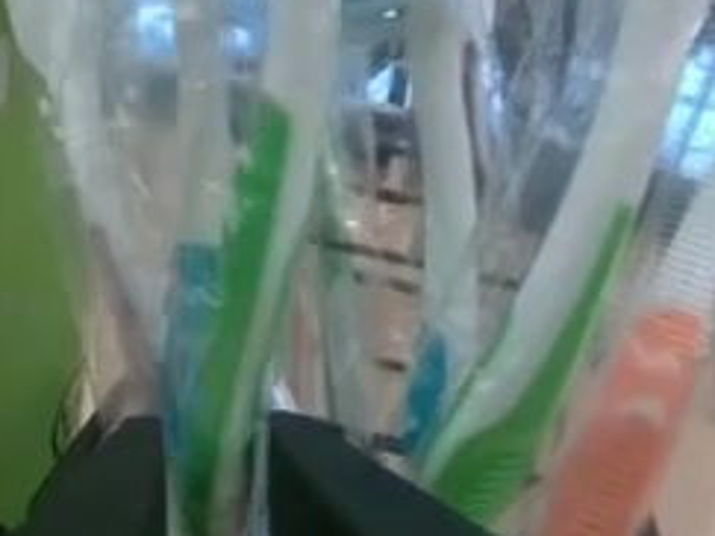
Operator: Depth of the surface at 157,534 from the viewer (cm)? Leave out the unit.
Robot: 7.9
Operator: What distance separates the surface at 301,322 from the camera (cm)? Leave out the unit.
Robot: 11.0
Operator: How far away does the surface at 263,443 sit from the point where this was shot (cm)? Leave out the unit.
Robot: 10.5
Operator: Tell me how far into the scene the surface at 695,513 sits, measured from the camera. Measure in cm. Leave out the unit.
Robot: 32.7
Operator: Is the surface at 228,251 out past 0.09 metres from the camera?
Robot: yes
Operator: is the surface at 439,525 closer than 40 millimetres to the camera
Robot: no
